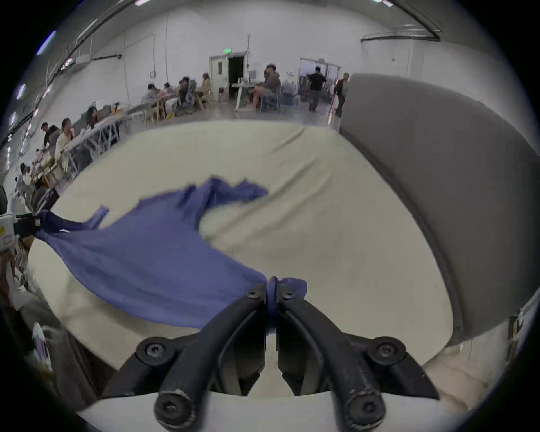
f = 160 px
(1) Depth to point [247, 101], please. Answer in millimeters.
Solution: 3717 mm from the camera.
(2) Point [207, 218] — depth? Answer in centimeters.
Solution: Roughly 38.6 cm from the viewpoint.
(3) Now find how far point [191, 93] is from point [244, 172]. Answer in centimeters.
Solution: Close to 465.9 cm.
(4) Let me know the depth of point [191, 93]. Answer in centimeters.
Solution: Around 320.5 cm.
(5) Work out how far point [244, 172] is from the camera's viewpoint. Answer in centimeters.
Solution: Maybe 54.3 cm.
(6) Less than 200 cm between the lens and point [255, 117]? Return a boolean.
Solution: false
